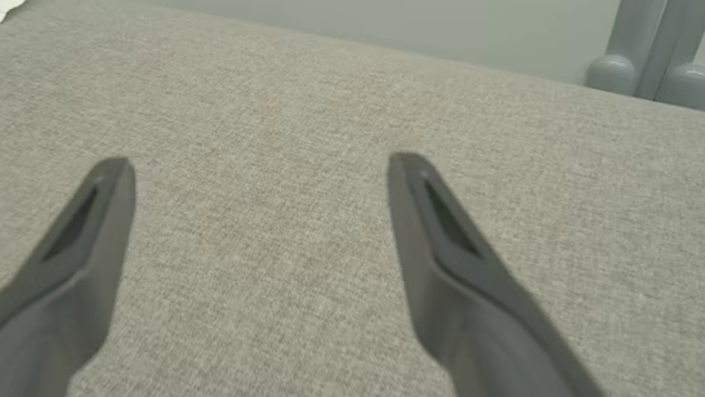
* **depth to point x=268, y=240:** 8.3 inches.
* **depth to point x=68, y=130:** 10.0 inches.
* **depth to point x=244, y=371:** 6.9 inches.
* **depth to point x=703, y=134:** 11.5 inches.
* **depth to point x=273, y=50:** 13.1 inches.
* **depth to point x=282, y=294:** 7.7 inches.
